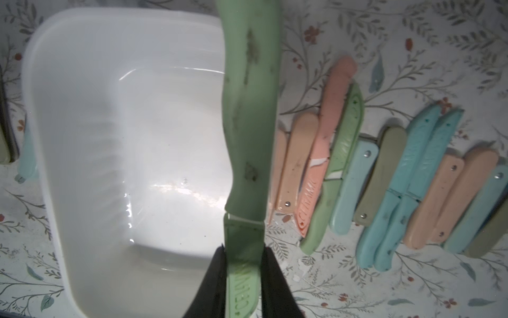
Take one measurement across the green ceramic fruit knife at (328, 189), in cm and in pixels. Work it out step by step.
Real size ≈ 17.0 cm
Opposite edges: (308, 254), (360, 91)
Size in the image = √((360 - 308)² + (254 - 91)²) = 171 px
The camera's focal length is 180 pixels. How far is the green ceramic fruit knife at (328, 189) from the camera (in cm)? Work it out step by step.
Distance from the camera = focal length · real size / size in the image = 180 · 17.0 / 171 = 17.9 cm
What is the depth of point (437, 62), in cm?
15.9
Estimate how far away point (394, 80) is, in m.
0.163
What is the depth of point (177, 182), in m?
0.191
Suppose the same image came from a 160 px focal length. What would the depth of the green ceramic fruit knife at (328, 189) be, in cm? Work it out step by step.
Distance from the camera = focal length · real size / size in the image = 160 · 17.0 / 171 = 15.9 cm
